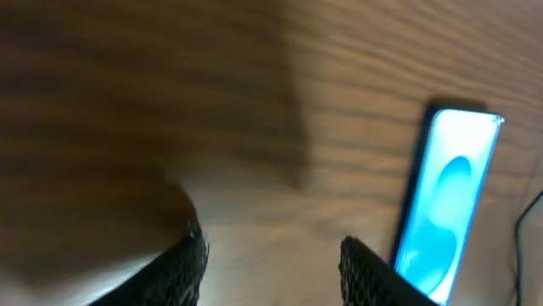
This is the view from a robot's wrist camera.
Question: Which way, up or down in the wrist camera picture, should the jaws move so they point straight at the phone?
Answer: up

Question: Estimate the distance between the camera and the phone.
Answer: ~15.9 cm

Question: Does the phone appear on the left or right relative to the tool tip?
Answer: right

